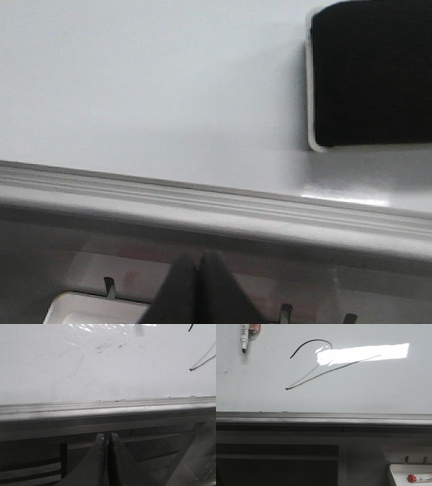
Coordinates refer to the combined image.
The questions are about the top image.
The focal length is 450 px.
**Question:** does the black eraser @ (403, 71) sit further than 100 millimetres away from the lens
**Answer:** yes

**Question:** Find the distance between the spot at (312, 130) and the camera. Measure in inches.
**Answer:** 7.4 inches from the camera.

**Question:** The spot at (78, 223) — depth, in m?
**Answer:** It's 0.209 metres away.

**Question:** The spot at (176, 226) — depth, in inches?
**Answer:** Looks like 7.7 inches.

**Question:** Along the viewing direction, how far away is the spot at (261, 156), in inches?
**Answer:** It's about 8.2 inches away.

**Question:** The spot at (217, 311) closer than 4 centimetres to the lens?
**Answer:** no

